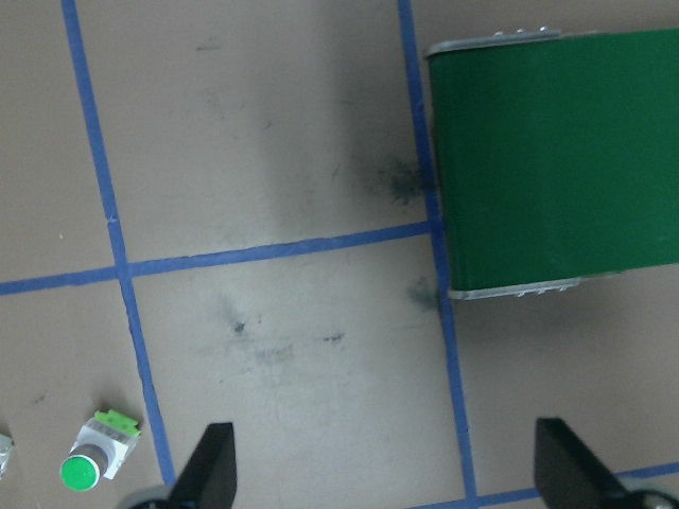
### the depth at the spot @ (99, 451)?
13.4 inches, roughly.

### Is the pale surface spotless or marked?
Marked with dark smudges

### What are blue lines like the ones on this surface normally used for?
They are normally used to mark out areas or positions on a surface.

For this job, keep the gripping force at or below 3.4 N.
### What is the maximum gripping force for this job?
3.4 N

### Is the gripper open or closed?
Open

